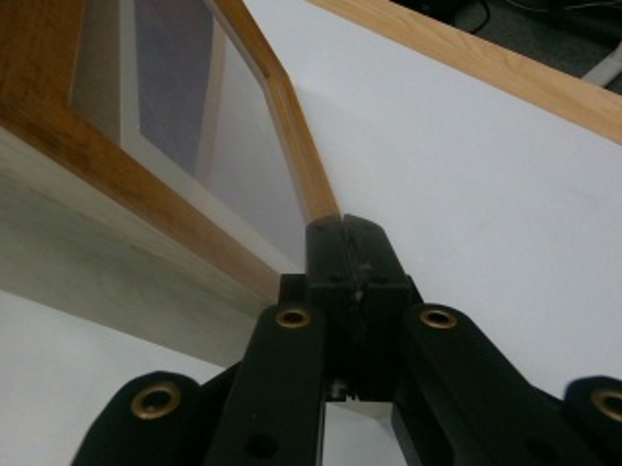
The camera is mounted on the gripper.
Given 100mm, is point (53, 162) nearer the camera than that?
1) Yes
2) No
1
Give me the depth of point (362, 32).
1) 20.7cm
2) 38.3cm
2
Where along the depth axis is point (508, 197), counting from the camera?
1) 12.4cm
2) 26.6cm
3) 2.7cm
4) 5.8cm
2
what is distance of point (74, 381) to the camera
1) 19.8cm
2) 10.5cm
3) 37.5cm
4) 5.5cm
1
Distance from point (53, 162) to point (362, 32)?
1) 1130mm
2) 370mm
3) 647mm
2
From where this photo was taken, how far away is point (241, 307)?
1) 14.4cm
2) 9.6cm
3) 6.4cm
2
